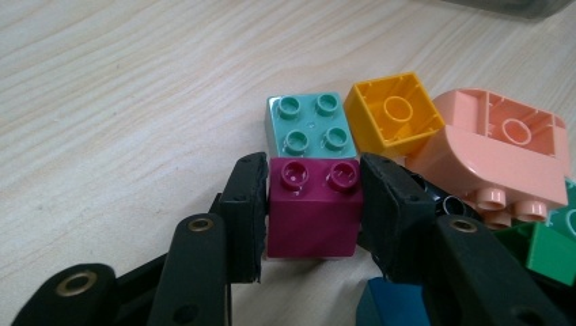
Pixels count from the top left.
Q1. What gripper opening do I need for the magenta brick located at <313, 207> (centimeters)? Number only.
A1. 2.6

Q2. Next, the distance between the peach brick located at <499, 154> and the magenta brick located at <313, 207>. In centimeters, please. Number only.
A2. 7.9

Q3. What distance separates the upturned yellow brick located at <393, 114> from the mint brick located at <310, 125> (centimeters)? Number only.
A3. 4.0

